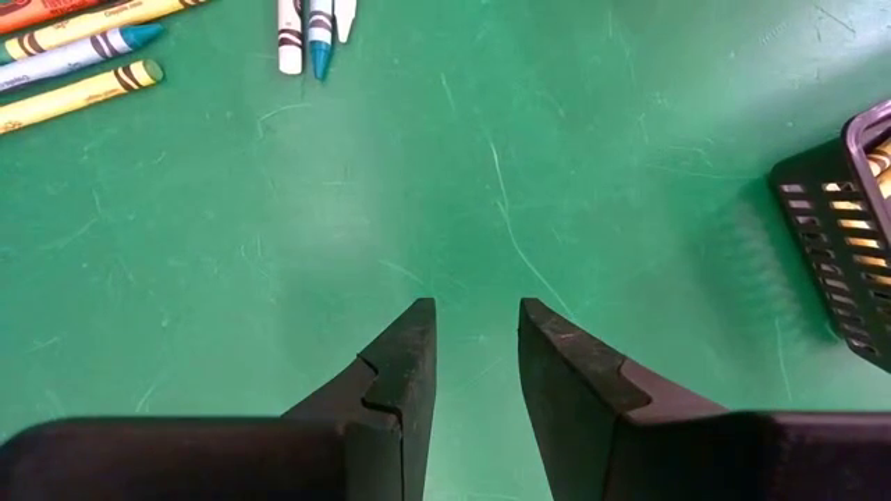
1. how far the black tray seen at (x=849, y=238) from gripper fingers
Approximately 0.139 m.
